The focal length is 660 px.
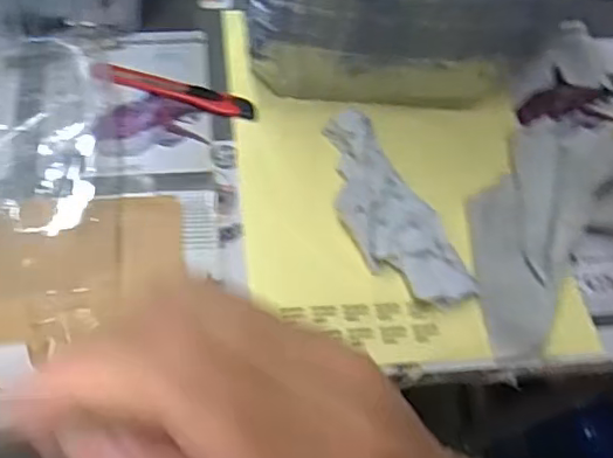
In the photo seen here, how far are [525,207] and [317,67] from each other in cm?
16.5

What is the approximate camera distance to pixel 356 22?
1.349ft

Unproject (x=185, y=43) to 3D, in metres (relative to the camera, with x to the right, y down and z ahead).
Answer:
(-0.094, -0.143, 0.489)

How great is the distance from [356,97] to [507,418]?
2.342ft

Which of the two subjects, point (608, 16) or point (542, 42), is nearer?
point (542, 42)

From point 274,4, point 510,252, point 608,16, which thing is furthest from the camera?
point 608,16

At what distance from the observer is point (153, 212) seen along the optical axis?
1.385ft

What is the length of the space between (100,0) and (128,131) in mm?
96

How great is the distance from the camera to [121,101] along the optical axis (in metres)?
0.456

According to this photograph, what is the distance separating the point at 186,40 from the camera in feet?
1.613

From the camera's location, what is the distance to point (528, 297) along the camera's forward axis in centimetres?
42.6

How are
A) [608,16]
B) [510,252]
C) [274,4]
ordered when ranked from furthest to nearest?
[608,16] → [510,252] → [274,4]

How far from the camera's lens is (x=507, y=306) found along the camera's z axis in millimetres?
424

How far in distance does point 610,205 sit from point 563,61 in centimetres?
15.0

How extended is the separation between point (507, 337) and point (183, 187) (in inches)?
8.72

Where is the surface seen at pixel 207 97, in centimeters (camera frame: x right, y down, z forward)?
(-7.2, -9.6, 46.6)

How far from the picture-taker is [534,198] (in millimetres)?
455

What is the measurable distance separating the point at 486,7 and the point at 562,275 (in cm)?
17.3

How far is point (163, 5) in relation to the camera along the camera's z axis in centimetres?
50.5

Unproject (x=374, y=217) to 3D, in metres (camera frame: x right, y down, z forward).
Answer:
(0.041, -0.008, 0.424)

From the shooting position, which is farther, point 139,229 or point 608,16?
point 608,16

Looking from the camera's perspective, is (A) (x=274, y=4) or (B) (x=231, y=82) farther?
(B) (x=231, y=82)

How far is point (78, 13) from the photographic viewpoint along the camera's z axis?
1.487ft
